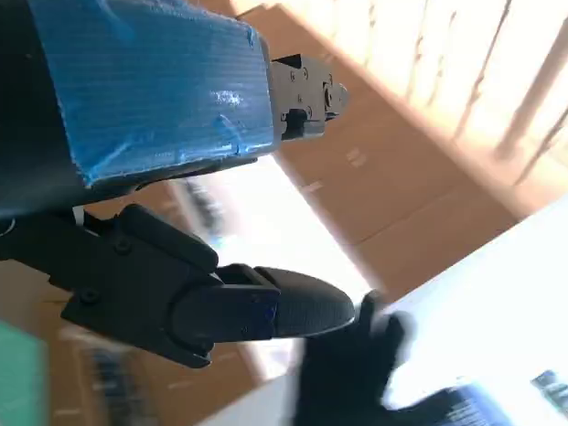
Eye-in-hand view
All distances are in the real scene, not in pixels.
pixel (208, 388)–pixel (453, 89) distance: 261 cm
d(pixel (413, 268), pixel (159, 378)): 135 cm
pixel (359, 234) depth (from camera): 190 cm
greater camera distance (pixel (159, 378), pixel (205, 227)): pixel (205, 227)
pixel (413, 268) distance to camera: 174 cm
depth at pixel (301, 175): 221 cm
farther of pixel (453, 89) and pixel (208, 388): pixel (453, 89)
